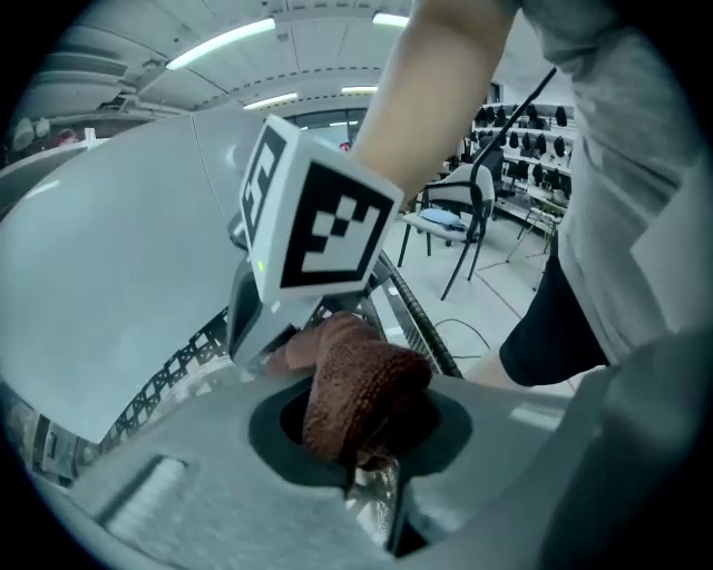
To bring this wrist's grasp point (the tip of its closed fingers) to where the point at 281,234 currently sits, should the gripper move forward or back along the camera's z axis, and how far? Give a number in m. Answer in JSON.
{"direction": "back", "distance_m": 0.045}

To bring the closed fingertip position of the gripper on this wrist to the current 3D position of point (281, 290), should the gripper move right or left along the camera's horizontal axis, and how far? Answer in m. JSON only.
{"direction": "left", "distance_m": 0.043}

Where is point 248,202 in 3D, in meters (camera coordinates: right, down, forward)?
(-0.063, -0.047, 0.084)

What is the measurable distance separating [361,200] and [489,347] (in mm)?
1085

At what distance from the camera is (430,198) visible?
45.17 inches

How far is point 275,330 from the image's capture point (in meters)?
0.118

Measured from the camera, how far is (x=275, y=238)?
6.5cm

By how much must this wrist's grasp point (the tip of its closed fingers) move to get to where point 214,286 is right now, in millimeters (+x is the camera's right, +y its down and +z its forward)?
(-201, -45, 79)

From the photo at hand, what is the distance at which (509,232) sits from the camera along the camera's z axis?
1734 mm

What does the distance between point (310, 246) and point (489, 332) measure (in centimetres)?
115.4

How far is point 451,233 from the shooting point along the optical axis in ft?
2.642

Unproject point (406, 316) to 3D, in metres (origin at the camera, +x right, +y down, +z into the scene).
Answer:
(0.060, 0.043, 0.192)

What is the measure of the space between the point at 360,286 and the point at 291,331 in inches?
2.74

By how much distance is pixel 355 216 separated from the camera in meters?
0.077

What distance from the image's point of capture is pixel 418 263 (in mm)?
1373

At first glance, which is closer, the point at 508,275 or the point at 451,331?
the point at 451,331

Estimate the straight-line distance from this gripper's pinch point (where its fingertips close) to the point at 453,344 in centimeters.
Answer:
91.7

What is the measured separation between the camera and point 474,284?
1.117 meters

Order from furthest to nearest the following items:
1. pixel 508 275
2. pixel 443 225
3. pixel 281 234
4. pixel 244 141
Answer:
1. pixel 508 275
2. pixel 443 225
3. pixel 244 141
4. pixel 281 234

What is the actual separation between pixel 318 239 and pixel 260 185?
4.3 cm

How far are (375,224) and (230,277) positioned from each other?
0.223m

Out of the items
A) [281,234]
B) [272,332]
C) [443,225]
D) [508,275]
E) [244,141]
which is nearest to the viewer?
[281,234]

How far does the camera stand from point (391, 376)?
0.224 ft

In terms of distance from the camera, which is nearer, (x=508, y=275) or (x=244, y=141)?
(x=244, y=141)

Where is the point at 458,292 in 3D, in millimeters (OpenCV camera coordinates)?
(724, 81, 1075)

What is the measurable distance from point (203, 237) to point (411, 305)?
272 mm

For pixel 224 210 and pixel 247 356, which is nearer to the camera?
pixel 247 356
